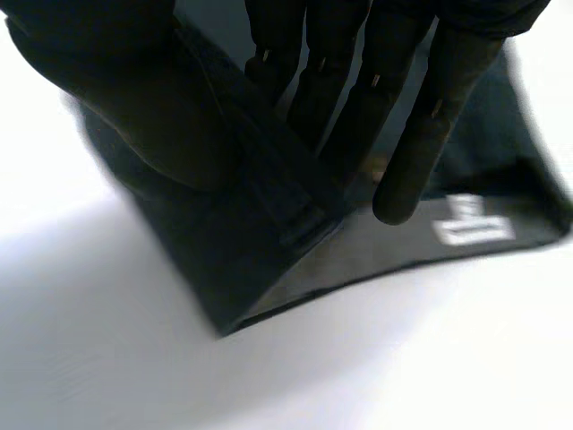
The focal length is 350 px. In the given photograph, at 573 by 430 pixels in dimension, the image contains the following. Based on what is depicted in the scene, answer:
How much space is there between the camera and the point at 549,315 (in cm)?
25.0

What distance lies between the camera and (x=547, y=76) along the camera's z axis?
0.382m

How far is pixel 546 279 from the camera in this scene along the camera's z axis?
0.258 metres

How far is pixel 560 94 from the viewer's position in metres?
0.379

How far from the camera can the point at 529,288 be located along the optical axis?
0.823ft

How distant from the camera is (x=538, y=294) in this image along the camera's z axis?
25.2 centimetres

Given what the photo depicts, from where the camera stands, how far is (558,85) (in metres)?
0.386

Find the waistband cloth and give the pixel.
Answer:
(260, 260)

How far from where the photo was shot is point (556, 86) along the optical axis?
1.256 ft
